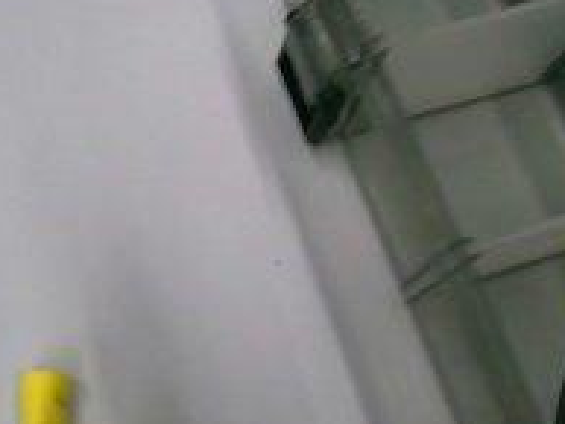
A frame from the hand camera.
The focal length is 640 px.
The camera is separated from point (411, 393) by 16.2cm.
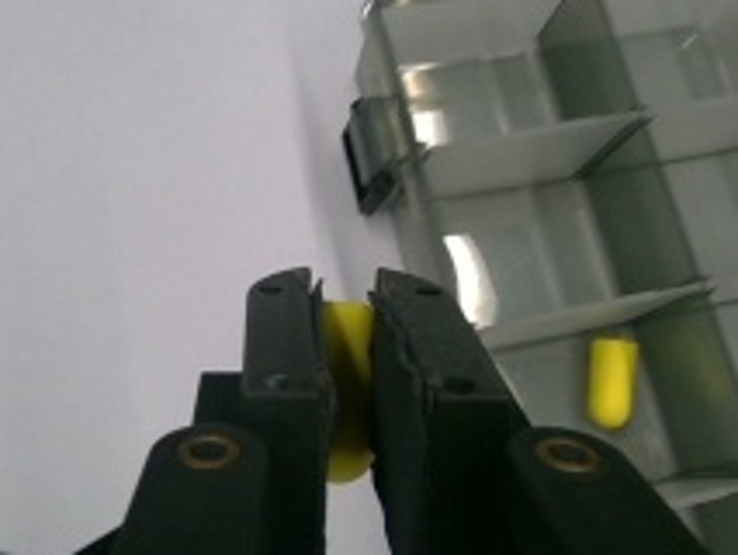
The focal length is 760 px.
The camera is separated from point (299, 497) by 7.4cm.
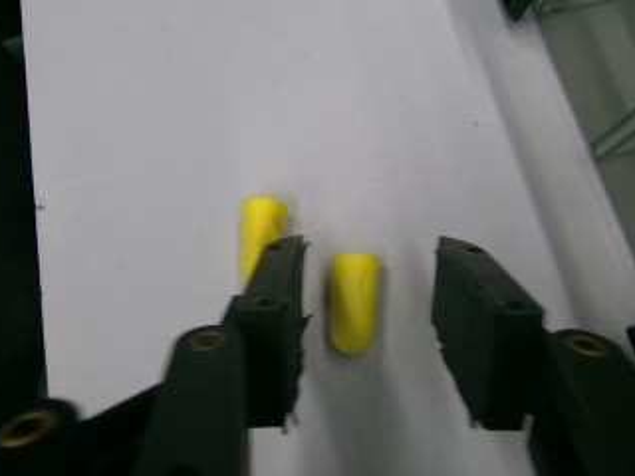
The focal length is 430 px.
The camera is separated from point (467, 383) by 7.5cm.
